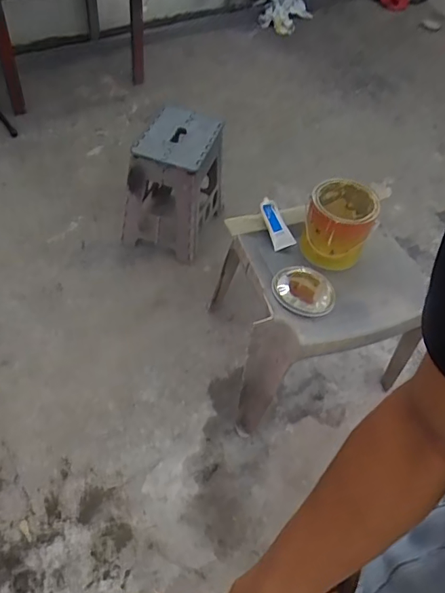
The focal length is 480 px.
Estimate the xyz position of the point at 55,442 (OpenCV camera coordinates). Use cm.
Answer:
(-44.7, 39.0, 127.9)

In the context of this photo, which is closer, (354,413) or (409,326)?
(409,326)

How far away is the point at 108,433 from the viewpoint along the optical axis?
4.323ft

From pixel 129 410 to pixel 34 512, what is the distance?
34.1cm

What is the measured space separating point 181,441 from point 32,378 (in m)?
0.495

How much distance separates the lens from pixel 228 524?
3.992ft

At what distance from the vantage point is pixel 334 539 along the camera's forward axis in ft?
1.353

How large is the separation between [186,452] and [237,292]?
565mm

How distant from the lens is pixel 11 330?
144.6 cm

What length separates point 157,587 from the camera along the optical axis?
3.547 ft

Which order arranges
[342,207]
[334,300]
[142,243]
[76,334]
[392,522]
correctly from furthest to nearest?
1. [142,243]
2. [76,334]
3. [342,207]
4. [334,300]
5. [392,522]

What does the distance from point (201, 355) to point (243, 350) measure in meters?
0.136

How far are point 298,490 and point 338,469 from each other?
2.887 ft

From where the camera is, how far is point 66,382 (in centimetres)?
136.1

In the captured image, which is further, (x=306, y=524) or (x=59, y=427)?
(x=59, y=427)

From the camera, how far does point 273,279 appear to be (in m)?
1.146

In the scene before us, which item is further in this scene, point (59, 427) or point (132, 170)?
point (132, 170)

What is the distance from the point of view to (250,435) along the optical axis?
137.1cm

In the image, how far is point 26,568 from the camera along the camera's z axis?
1.107 m

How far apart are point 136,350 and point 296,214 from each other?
2.064ft

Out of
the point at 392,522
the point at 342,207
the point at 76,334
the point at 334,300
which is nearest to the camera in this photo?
the point at 392,522

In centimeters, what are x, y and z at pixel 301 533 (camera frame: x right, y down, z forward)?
(6.9, 20.8, 41.9)

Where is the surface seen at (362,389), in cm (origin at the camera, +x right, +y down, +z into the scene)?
(43.5, 28.9, 148.0)
